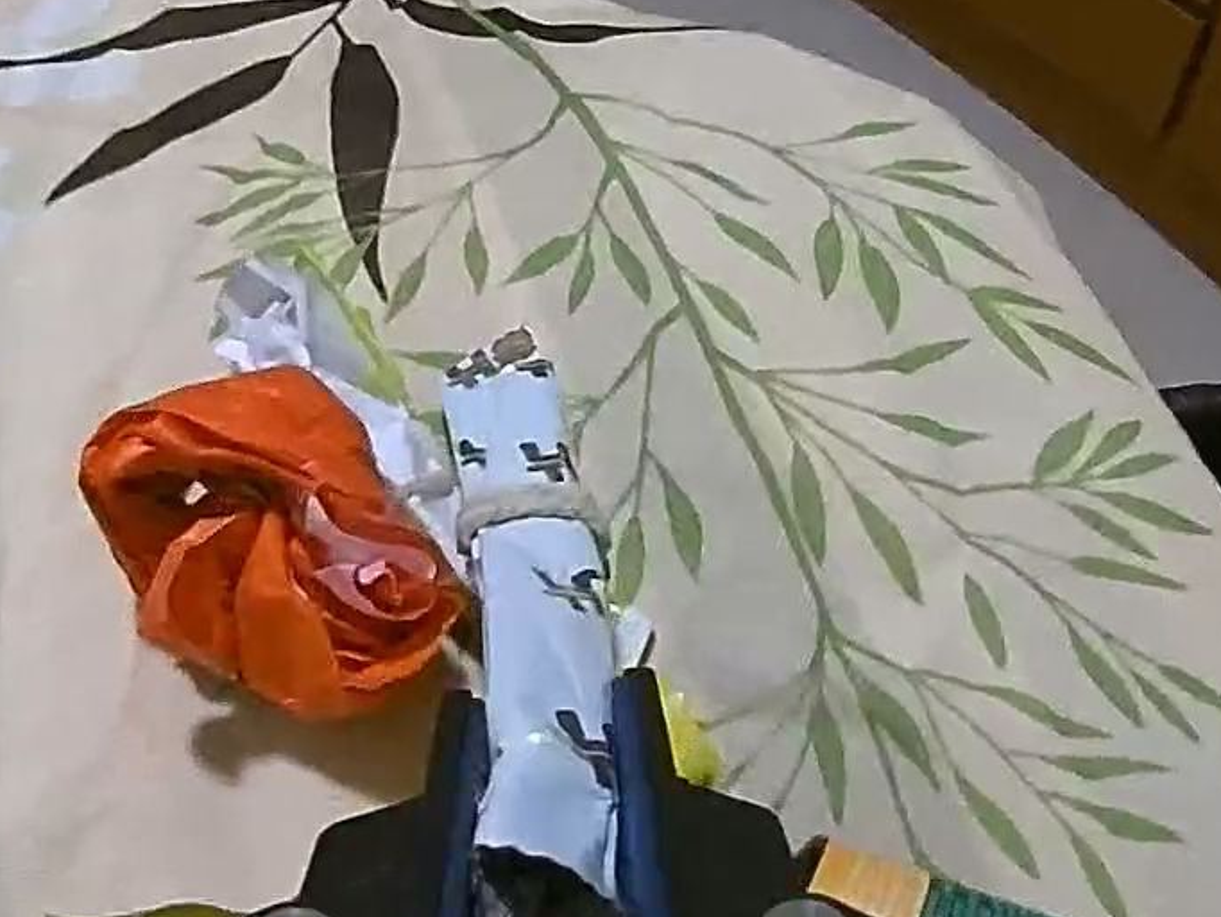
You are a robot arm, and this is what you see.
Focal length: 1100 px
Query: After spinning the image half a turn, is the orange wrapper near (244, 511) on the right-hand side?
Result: Yes
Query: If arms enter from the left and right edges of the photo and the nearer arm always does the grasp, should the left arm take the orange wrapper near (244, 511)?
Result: Yes
